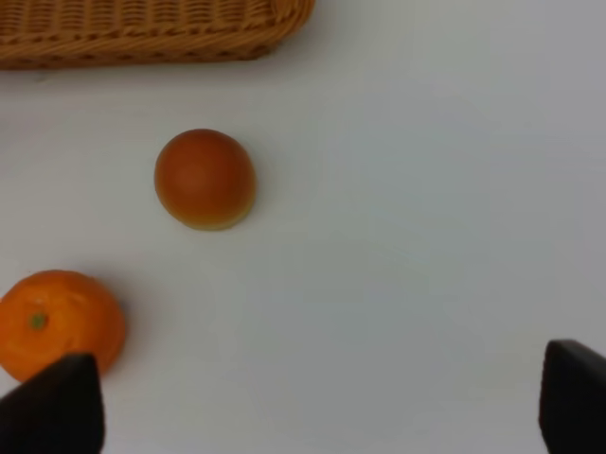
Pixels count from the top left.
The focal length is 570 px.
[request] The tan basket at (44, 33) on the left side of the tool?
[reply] Yes
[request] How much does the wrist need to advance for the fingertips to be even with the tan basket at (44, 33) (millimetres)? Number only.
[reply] 290
